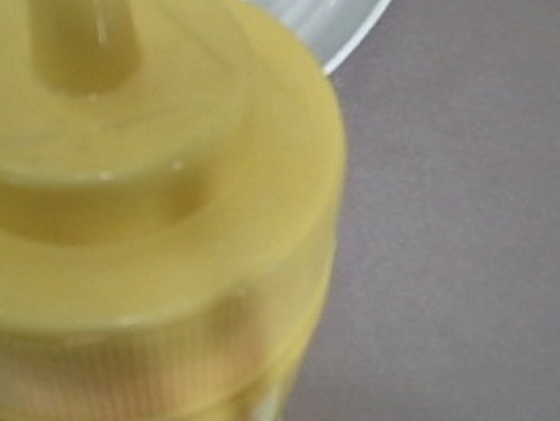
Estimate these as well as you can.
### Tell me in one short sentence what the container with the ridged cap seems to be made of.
It seems to be made of plastic.

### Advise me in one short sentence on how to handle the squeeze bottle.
Grip it gently around its sides and keep it upright so nothing squirts out of the nozzle.

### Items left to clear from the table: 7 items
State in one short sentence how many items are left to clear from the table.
There are 7 items left to clear from the table.

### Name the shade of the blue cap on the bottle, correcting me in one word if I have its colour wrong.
Yellow

### From the camera, how far is the bottle near [97, 213]? Answer in centimetres. No need to be exact.
Around 8 centimetres

### Point [386, 306] — depth? Answer in centimetres. No need to be exact.
Around 28 centimetres

